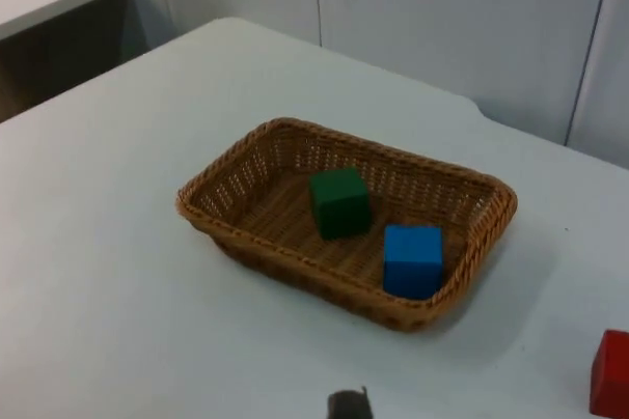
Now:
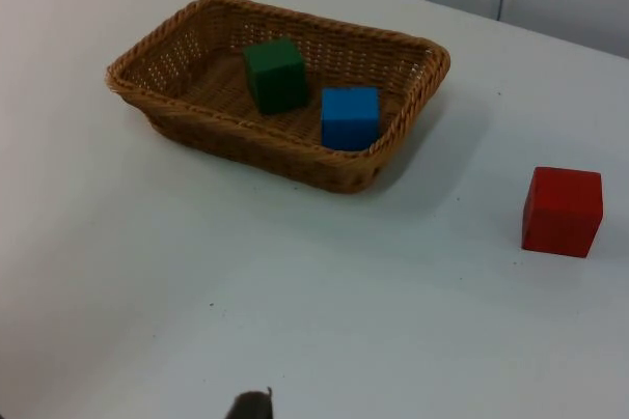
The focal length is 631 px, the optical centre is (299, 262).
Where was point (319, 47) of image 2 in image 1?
[383, 174]
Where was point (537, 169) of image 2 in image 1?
[607, 332]
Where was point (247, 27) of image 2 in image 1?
[313, 148]
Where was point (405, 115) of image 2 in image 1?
[469, 261]
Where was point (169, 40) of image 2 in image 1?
[238, 162]
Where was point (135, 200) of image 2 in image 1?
[195, 324]
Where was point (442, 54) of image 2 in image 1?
[509, 195]
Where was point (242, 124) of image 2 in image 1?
[304, 262]
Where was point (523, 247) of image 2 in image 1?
[591, 411]
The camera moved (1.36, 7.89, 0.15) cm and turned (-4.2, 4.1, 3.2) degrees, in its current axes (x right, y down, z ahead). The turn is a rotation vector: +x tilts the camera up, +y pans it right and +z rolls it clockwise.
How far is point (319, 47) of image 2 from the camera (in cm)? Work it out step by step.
In image 1: (383, 174)
Lens distortion: small
Without the rotation = (383, 174) rotated by (4.2, -4.1, -3.2) degrees = (332, 124)
Parallax in y = 124 - 47 = 77 px
Pixels from centre = 124 - 262 = -138 px
Depth = (focal length * move down - pixels from centre * move ahead) / parallax = (631 * 7.89 - (-138) * 0.15) / 77 = (4978.59 - (-20.7)) / 77 = 4999.29 / 77 = 64.9 cm
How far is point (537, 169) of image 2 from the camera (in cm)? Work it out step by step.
In image 1: (607, 332)
Lens distortion: small
Without the rotation = (607, 332) rotated by (4.2, -4.1, -3.2) degrees = (554, 269)
Parallax in y = 269 - 169 = 100 px
Pixels from centre = 269 - 262 = 7 px
Depth = (focal length * move down - pixels from centre * move ahead) / parallax = (631 * 7.89 - 7 * 0.15) / 100 = (4978.59 - 1.05) / 100 = 4977.54 / 100 = 49.8 cm
